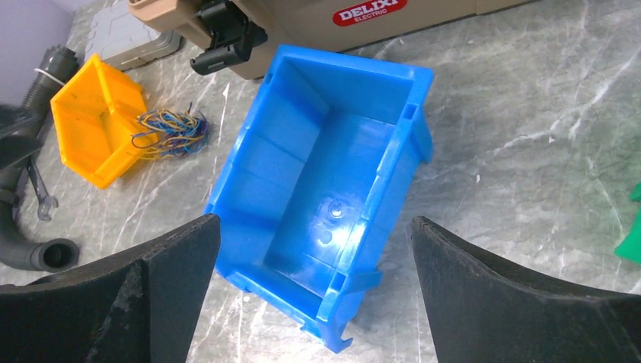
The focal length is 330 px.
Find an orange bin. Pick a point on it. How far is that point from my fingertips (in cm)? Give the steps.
Where the fingertips would meet: at (313, 221), depth ≈ 14.9 cm
Orange bin: at (94, 110), depth ≈ 58.0 cm
Ahead = object depth - fingertip depth = 58.0 - 14.9 = 43.1 cm
Right of the fingertips ≈ -40.8 cm
Down from the fingertips ≈ -14.4 cm
Distance = √(ahead² + right² + down²) = √(43.1² + (-40.8)² + (-14.4)²) = 61.1 cm
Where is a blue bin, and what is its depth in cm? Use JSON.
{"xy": [332, 145], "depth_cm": 39.0}
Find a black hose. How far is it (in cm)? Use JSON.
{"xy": [50, 256], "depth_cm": 51.8}
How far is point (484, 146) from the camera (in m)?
0.32
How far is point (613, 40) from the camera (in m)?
0.30
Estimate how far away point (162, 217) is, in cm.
48.2
